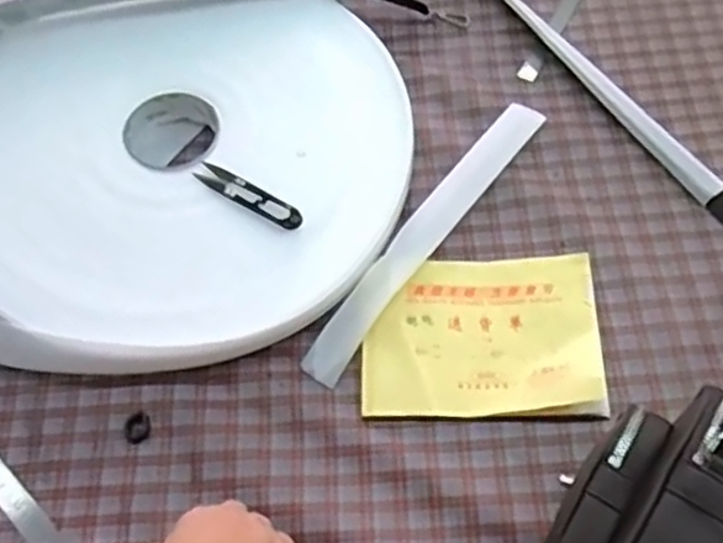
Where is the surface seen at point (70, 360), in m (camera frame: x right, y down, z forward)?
(-0.213, 0.065, 0.594)

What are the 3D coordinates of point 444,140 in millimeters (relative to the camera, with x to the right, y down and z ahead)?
(74, -116, 715)

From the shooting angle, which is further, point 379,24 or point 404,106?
point 379,24

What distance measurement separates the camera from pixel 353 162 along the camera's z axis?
664 millimetres

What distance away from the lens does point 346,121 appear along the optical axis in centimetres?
68.5

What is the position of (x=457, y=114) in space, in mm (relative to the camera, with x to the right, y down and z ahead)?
(86, -142, 728)

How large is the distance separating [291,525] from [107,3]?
486 millimetres

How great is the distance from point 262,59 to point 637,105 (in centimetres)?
34.4

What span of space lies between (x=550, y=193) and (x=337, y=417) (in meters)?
0.26

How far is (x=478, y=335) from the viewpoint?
2.028 ft

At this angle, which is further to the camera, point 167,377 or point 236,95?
point 236,95

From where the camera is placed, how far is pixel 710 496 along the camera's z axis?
16.90 inches

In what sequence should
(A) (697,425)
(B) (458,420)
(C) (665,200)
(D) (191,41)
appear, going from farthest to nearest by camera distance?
(D) (191,41) > (C) (665,200) > (B) (458,420) > (A) (697,425)

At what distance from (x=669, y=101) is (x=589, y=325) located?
9.85 inches

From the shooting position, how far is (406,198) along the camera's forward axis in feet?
2.21

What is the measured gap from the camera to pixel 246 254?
61.5 cm

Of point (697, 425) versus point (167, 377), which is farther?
point (167, 377)

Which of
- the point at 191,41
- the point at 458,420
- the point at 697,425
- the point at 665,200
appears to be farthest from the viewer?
the point at 191,41

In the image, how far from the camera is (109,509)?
0.57 m

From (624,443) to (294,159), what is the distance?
0.34 meters

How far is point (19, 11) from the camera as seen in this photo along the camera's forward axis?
2.331 feet

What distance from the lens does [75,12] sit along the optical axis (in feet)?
2.35

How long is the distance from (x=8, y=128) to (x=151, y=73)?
13.3 centimetres
